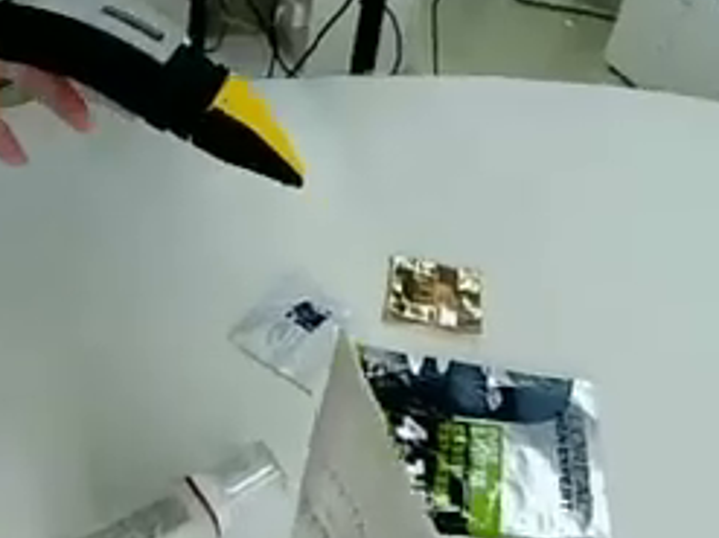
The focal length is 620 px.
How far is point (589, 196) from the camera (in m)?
0.518
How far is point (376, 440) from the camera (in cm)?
11.3
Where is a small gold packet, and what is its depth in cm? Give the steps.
Pixel: (432, 295)
Endpoints: (389, 286), (480, 303)
Apparent size = sqrt((480 - 389)^2 + (303 - 286)^2) = 93 px
True size ≈ 6.3 cm
Depth = focal length * true size / apparent size = 620 * 6.3 / 93 = 42.0 cm
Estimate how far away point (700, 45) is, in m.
2.086
